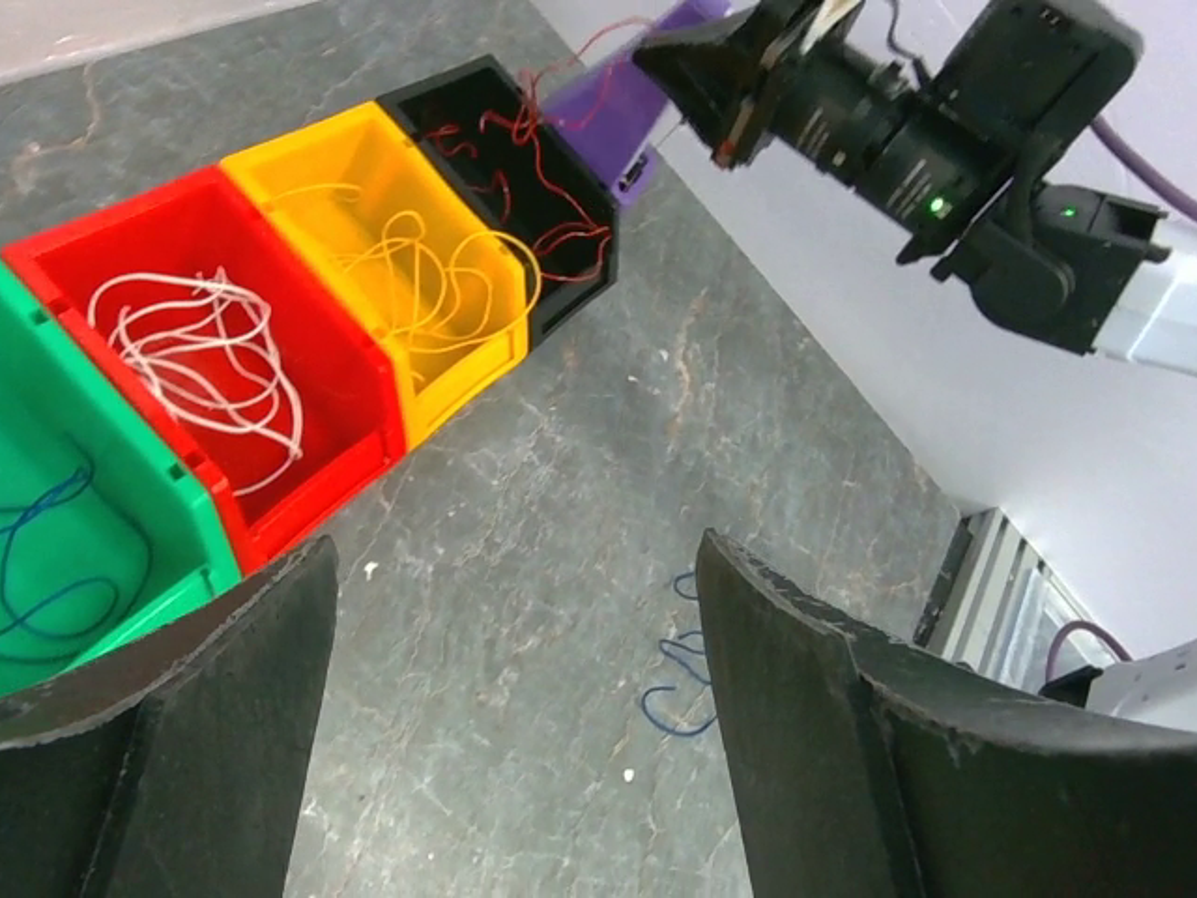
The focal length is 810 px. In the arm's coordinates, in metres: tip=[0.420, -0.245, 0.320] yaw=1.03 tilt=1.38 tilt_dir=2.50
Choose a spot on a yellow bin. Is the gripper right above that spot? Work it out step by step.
Yellow bin: pixel (341, 182)
Where the gripper would land: (237, 749)
Gap right in the image ≈ 0.005 m
Gap up in the image ≈ 0.344 m
Image right, in the arm's axes = (cos(yaw), sin(yaw)) = (cos(1.03), sin(1.03)) = (0.515, 0.857)
Image up, in the arm's axes = (-sin(yaw), cos(yaw)) = (-0.857, 0.515)
Move = gap right × image right + gap up × image up = 0.005 × (0.515, 0.857) + 0.344 × (-0.857, 0.515) = (-0.292, 0.181) m
Goal = tip + move = (0.420, -0.245) + (-0.292, 0.181) = (0.128, -0.064) m
Distance to move = √((-0.292)² + 0.181²) = 0.344 m
Lined up (within 0.02 m)? 0.344 ≥ 0.02, so no
